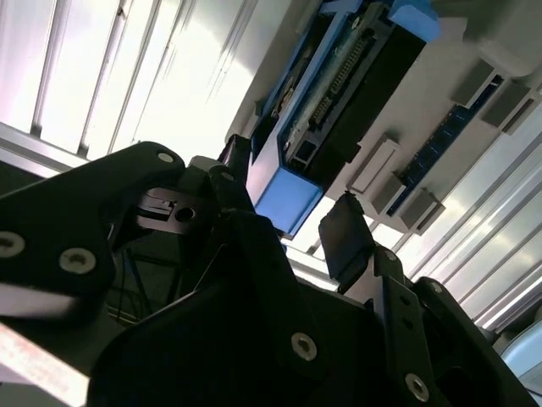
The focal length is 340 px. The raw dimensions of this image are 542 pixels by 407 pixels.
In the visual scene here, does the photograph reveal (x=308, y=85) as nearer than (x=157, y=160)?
No

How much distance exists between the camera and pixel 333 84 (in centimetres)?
12.8

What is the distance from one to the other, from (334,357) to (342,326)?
1.1 centimetres

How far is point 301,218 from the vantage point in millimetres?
146

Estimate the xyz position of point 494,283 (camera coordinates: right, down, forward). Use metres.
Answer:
(0.262, 0.095, 0.387)

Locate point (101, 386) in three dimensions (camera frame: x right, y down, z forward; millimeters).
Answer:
(-26, 28, 51)

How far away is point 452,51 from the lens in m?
0.258

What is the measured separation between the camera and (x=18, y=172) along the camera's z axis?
1.019 feet

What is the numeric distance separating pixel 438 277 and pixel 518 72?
0.297 meters

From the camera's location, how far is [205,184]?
10.8 cm

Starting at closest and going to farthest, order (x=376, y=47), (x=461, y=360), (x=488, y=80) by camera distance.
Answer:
(x=461, y=360) < (x=376, y=47) < (x=488, y=80)

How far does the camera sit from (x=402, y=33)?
11.5 centimetres

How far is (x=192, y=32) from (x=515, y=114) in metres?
0.259

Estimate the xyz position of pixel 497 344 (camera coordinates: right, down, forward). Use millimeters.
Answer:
(280, 175, 407)

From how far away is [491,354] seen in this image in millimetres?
93

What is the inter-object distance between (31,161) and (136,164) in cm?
26.9

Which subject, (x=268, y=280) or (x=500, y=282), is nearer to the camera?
(x=268, y=280)

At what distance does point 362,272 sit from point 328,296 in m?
0.032

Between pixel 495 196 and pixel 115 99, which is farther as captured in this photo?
pixel 495 196

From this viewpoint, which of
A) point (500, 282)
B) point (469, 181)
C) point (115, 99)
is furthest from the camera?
point (500, 282)

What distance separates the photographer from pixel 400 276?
113 millimetres

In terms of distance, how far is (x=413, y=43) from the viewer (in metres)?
0.117

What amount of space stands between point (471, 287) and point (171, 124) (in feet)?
1.228
